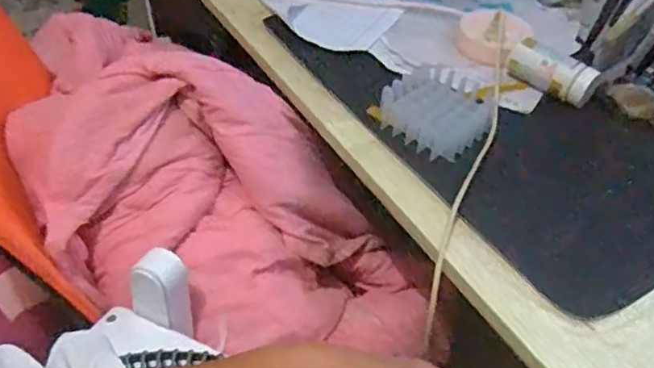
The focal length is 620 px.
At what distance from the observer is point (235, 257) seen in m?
0.62

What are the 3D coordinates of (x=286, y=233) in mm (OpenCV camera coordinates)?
(-45, 55, 683)

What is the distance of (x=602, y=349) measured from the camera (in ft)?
1.66

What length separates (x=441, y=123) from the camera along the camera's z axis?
0.70 m

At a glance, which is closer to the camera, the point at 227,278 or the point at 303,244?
the point at 227,278

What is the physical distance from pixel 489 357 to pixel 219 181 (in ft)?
1.09

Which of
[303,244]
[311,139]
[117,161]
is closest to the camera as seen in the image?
[117,161]

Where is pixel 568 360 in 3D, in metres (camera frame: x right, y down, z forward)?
(0.196, 0.143, 0.499)

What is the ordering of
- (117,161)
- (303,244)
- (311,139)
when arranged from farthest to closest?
(311,139) > (303,244) > (117,161)

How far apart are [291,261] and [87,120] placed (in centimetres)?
25.5

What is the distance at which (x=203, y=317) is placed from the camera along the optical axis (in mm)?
605

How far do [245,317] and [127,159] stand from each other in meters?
0.20

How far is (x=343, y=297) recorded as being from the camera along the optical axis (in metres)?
0.70

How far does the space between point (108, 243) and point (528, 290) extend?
0.41 metres

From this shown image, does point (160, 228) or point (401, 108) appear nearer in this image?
point (160, 228)

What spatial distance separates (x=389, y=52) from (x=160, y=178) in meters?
0.37

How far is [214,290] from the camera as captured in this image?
612 millimetres

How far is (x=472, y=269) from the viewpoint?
566mm

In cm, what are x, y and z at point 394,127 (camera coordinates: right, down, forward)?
(7.7, -6.5, 70.2)

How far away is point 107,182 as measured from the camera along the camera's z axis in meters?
0.60

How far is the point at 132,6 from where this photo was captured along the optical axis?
5.111 ft

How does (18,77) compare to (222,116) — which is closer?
(222,116)

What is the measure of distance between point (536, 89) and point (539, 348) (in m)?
0.39
